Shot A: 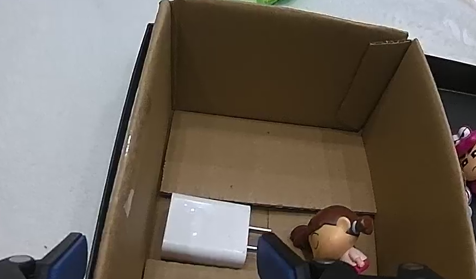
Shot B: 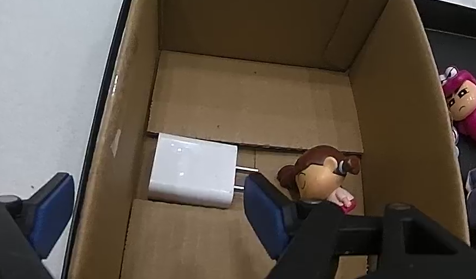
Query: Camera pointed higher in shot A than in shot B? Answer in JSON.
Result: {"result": "yes"}
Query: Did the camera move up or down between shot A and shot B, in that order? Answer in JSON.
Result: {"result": "down"}
